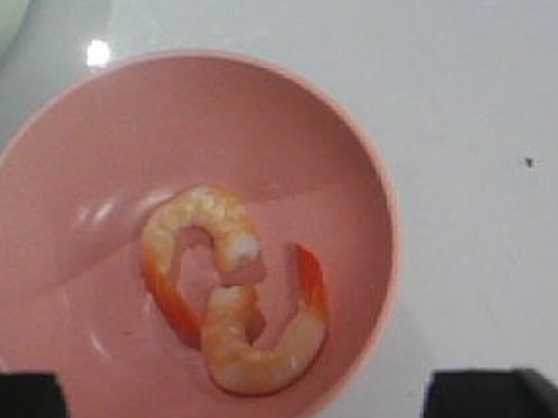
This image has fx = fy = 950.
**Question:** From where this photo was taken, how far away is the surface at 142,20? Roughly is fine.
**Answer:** 39 centimetres

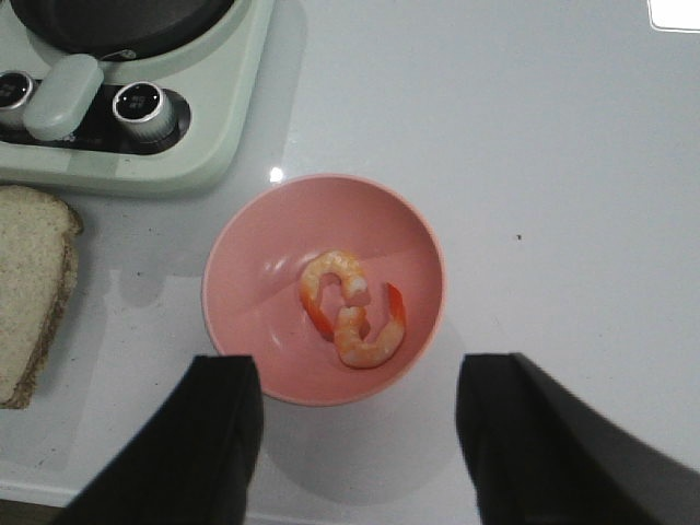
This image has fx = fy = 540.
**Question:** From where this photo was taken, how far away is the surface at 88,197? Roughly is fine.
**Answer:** 40 centimetres

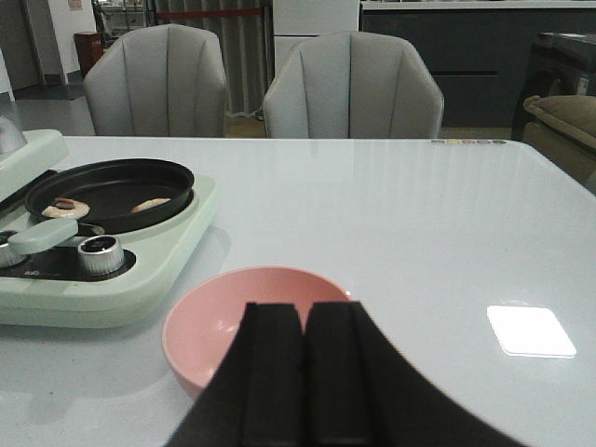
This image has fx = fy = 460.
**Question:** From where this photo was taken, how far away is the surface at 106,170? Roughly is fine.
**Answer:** 55 centimetres

